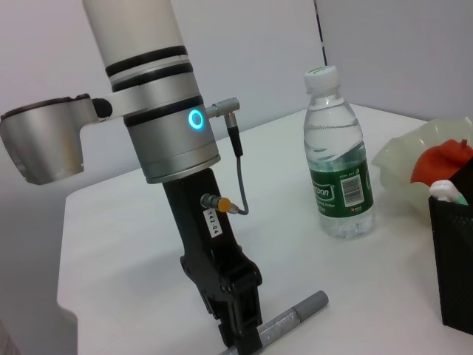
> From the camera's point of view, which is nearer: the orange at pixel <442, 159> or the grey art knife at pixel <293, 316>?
grey art knife
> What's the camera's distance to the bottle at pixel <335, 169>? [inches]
18
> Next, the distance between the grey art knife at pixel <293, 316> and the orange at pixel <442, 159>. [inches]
9
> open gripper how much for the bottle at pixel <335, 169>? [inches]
2
